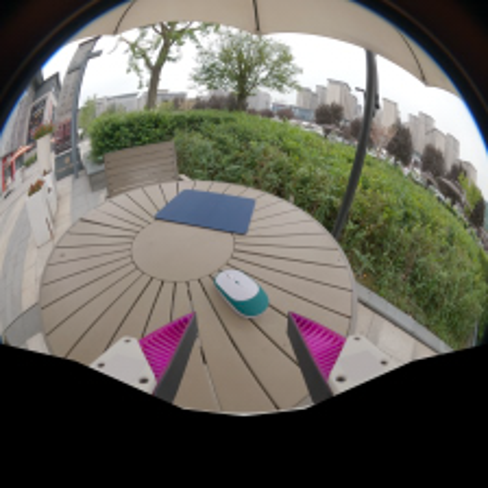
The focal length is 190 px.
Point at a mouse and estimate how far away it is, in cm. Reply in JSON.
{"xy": [240, 293], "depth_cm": 29.0}
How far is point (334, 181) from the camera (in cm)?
143.2
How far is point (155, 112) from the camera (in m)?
2.52
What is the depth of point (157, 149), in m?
0.99
